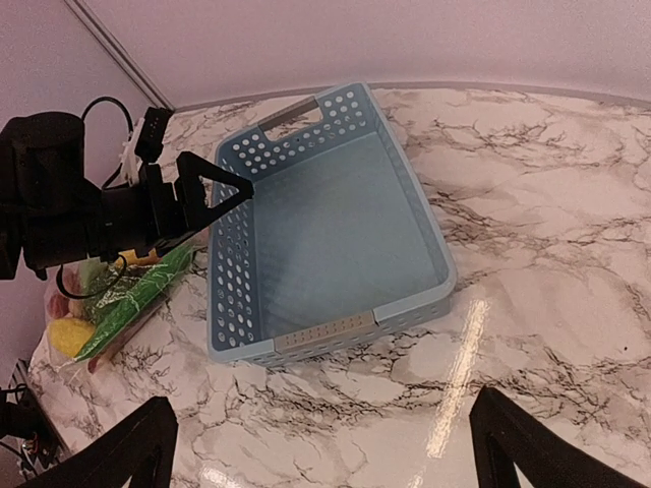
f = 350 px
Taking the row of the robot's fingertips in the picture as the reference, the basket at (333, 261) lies above it.
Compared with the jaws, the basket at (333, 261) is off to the right.
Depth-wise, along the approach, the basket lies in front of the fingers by 0.26 meters.
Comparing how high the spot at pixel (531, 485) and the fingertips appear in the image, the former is lower.
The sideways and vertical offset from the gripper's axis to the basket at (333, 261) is 0.01 meters right and 0.10 meters down.
